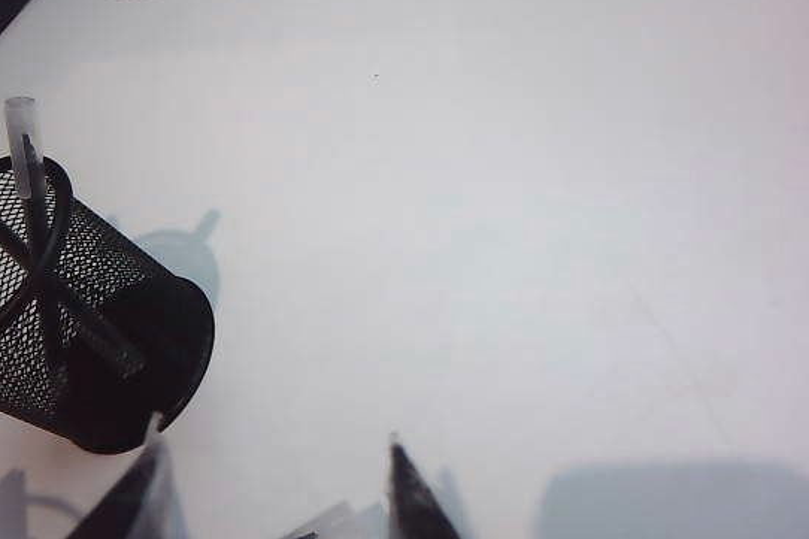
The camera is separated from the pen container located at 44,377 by 244 mm.
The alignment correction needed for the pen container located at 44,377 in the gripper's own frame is 99 mm left and 102 mm down.
